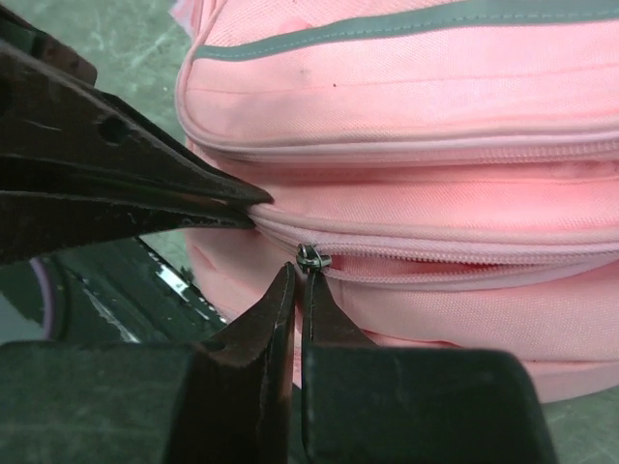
1. What's the straight distance from pixel [580, 275] over to pixel [295, 144] (inches)?
Roughly 4.3 in in a straight line.
2. Between pixel [295, 144] and pixel [221, 403], what's closest to the camera?
Pixel [221, 403].
3. Pixel [570, 127] and pixel [541, 337]: which is further from the camera?
Pixel [541, 337].
4. Depth estimate for pixel [313, 169], please. (in inches)
It's roughly 5.6 in from the lens.
5. Give me the range from the camera to pixel [580, 275]. (in inches)
The depth is 5.1 in.
6. Depth of pixel [274, 153] from the viewer (inches)?
Close to 5.5 in.
